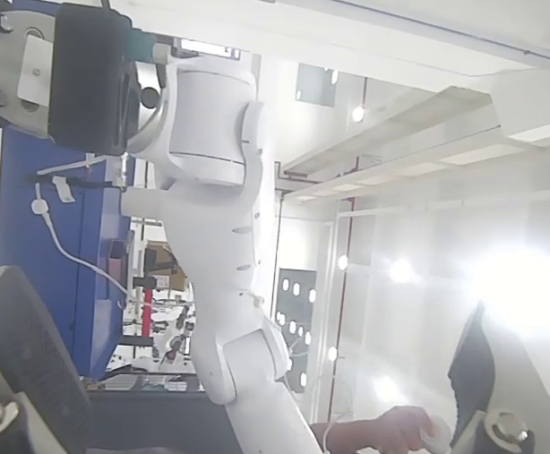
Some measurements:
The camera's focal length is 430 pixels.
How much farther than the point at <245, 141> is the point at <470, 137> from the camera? about 5.16 metres
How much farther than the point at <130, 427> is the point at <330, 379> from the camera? about 5.83 metres
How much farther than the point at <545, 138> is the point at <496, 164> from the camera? about 0.94 metres
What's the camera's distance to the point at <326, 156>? about 7.84 metres
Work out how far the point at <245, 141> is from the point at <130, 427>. about 2.02 metres
